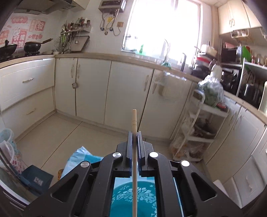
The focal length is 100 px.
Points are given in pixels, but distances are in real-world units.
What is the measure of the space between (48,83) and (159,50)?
146.1 centimetres

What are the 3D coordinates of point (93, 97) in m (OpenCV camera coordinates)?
(-0.386, -0.110, 0.952)

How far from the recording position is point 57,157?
60.7 cm

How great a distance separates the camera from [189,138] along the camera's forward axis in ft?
2.326

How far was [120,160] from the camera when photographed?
2.90 inches

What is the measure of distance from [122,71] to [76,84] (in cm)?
49.5

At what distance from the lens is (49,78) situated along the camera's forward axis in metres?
0.822

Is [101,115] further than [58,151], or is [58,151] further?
[101,115]

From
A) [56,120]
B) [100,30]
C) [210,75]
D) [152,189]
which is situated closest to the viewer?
[152,189]

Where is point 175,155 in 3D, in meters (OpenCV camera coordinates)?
(0.388, 0.433, 0.813)

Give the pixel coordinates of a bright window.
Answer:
(160,25)

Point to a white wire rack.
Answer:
(196, 126)

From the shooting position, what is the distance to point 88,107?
101.1cm

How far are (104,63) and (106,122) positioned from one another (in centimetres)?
58.7

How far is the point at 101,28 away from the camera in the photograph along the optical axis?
1.086 m

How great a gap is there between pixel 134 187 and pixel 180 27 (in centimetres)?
173.8

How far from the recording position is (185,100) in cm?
84.5

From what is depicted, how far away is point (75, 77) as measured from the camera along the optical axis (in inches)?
34.87
